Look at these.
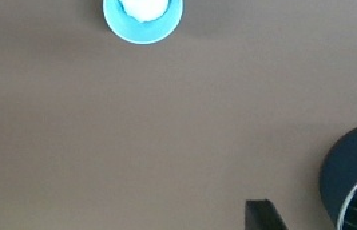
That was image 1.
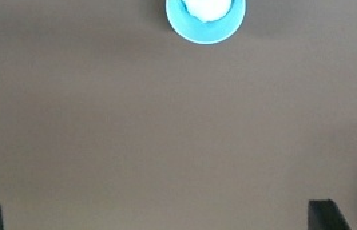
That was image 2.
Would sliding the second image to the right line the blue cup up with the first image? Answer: No
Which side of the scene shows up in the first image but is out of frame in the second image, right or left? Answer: Right
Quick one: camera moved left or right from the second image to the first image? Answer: Right
